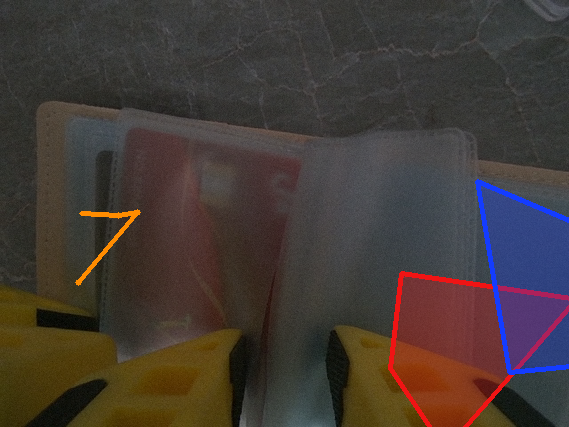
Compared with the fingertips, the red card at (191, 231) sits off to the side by 1.0 inches left.
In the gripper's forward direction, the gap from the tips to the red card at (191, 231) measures 0.5 inches.
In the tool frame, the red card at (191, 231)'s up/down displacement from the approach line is 1.1 inches up.
